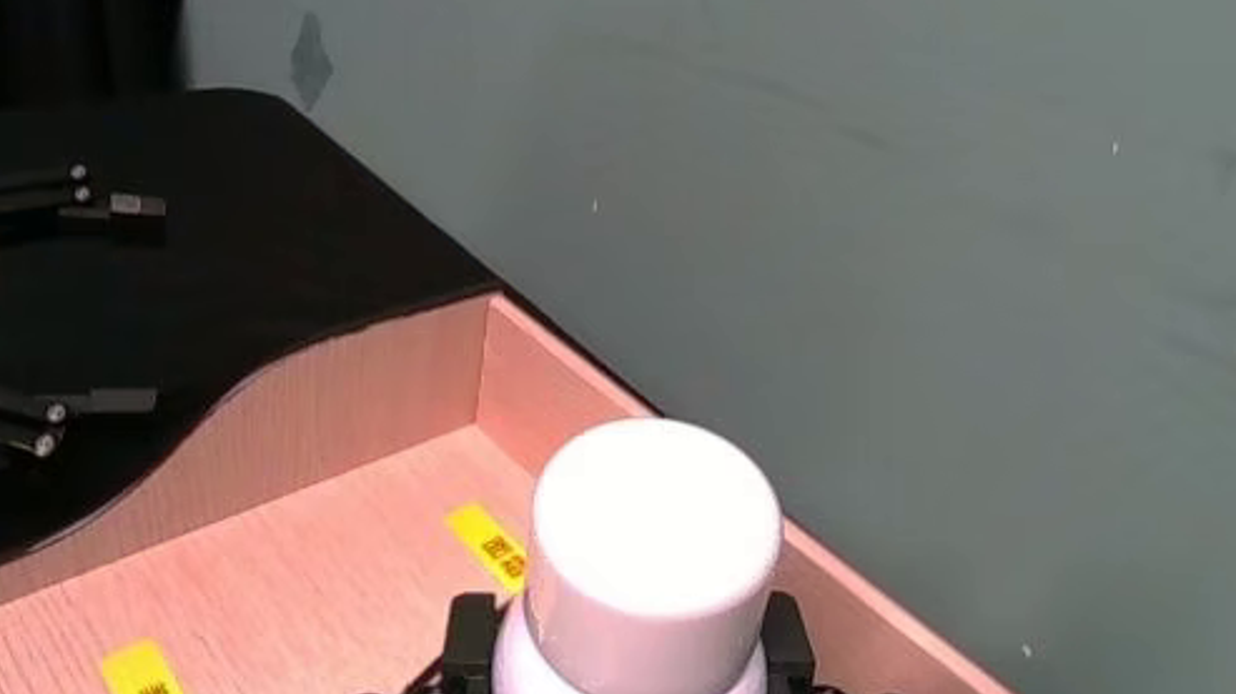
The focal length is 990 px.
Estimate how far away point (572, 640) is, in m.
0.13
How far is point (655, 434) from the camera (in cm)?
14.5
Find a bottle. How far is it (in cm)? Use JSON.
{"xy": [630, 672], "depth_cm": 12.8}
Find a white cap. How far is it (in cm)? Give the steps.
Pixel: (653, 552)
Edge pixels: (532, 552), (771, 575)
Span in the image = sqrt((771 - 532)**2 + (575 - 552)**2) = 240 px
Actual span ~ 3.2 cm
Depth = focal length * actual span / span in the image = 990 * 3.2 / 240 = 13.2 cm
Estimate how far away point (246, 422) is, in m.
0.29
